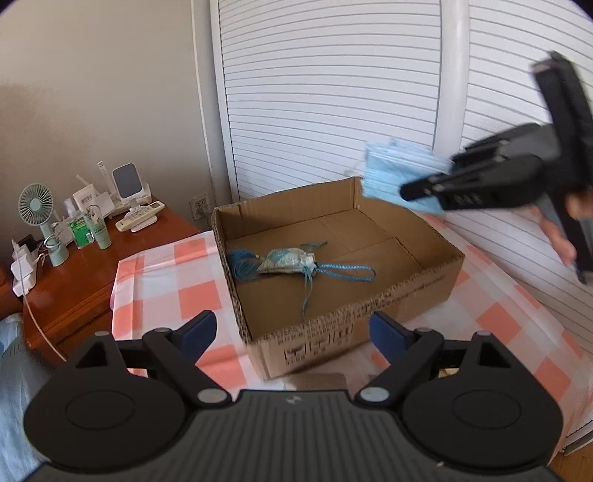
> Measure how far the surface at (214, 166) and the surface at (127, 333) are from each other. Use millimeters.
822 millimeters
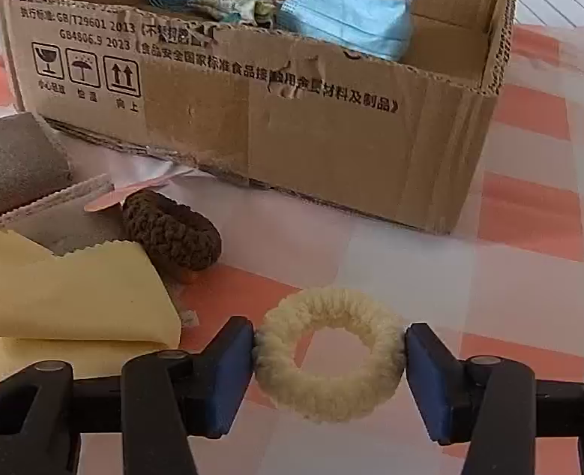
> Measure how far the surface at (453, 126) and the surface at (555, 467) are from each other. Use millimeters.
134 millimeters
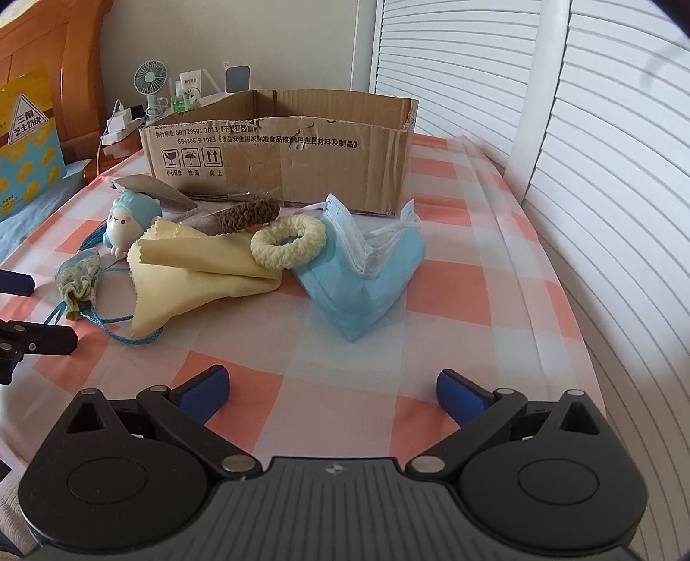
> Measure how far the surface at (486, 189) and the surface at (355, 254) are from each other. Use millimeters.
266 millimeters
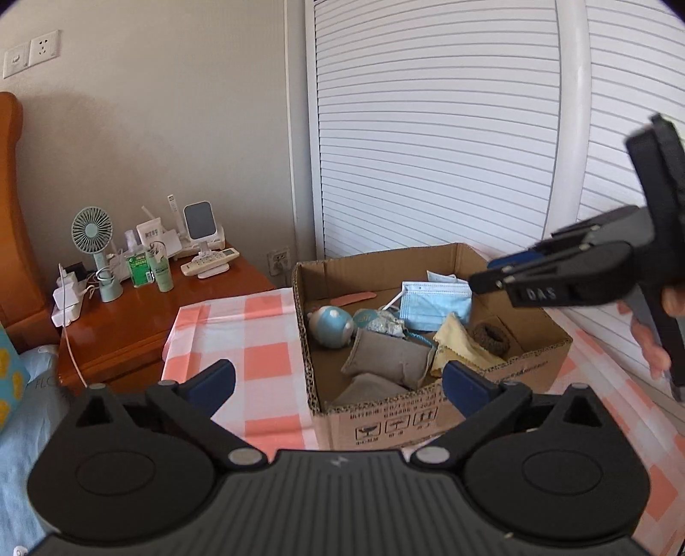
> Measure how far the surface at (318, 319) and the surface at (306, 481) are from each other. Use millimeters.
289 millimeters
